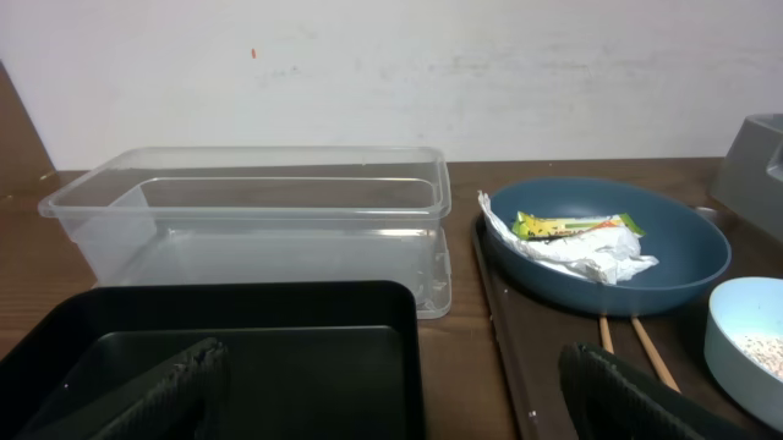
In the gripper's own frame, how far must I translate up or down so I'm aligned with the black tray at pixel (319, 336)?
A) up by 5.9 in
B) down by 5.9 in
B)
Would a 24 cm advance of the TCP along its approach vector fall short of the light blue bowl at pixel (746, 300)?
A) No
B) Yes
A)
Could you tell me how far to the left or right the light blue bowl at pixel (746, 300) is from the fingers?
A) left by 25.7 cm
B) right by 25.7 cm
B)
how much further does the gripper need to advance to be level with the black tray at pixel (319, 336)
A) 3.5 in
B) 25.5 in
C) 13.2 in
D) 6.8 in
D)
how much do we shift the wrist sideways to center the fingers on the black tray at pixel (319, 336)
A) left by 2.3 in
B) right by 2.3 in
A)
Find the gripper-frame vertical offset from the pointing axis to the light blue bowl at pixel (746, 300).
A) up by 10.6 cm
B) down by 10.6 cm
B)
